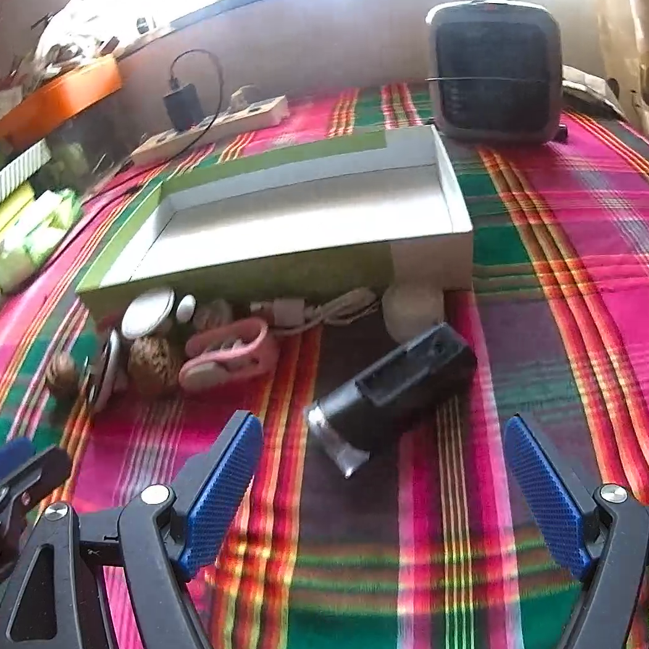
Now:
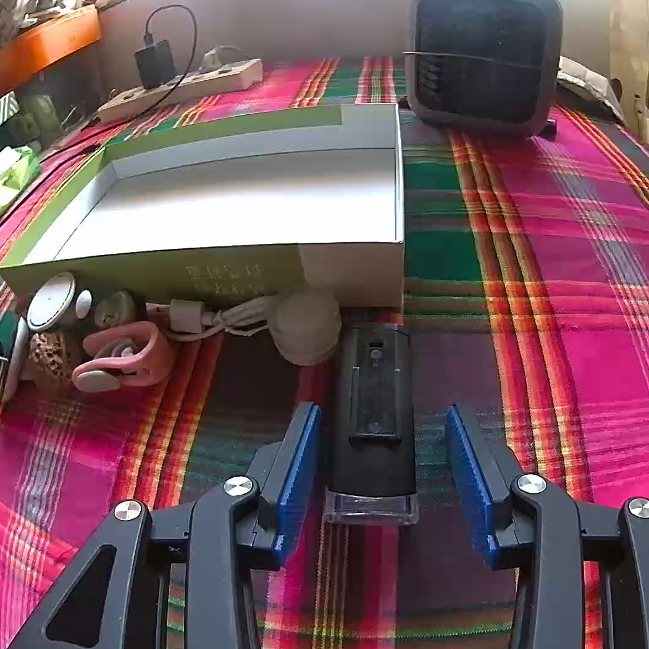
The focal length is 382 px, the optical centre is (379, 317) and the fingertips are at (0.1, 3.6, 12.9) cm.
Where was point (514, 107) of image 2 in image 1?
[529, 118]
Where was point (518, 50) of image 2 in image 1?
[527, 68]
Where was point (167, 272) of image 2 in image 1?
[256, 277]
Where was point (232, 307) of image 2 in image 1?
[330, 301]
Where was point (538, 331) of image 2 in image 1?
[582, 295]
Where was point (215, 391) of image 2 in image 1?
[322, 373]
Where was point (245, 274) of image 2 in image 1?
[337, 271]
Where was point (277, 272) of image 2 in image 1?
[368, 266]
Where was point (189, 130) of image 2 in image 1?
[237, 164]
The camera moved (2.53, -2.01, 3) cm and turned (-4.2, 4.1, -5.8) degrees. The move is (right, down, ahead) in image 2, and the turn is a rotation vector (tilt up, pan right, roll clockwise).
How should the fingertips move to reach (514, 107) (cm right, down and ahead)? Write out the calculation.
Match in image 1: (529, 118)
Lens distortion: too large to triangulate
Estimated depth ≈ 23.6 cm
Right of the camera ≈ 9.8 cm
Down from the camera ≈ -15.4 cm
Offset = (right, down, depth) − fingertips = (9.8, -15.4, 23.6) − (0.1, 3.6, 12.9) = (9.7, -19.0, 10.7) cm
Between the fingers? no
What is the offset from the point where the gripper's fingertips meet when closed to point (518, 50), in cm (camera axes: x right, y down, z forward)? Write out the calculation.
Match in image 1: (527, 68)
Lens distortion: too large to triangulate
Estimated depth ≈ 20.4 cm
Right of the camera ≈ 9.6 cm
Down from the camera ≈ -18.5 cm
Offset = (right, down, depth) − fingertips = (9.6, -18.5, 20.4) − (0.1, 3.6, 12.9) = (9.5, -22.1, 7.5) cm
Between the fingers? no
